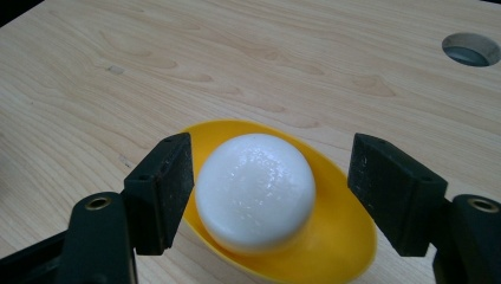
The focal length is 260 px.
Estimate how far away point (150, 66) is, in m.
0.29
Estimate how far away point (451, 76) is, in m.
0.23
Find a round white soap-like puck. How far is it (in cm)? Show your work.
Pixel: (254, 192)
Opposite edges: (201, 219), (308, 165)
Size in pixels = sqrt((308 - 201)^2 + (219 - 165)^2) = 120 px
Actual size: about 6.2 cm
Distance = focal length * actual size / size in pixels = 260 * 6.2 / 120 = 13.4 cm
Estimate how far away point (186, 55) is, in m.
0.29
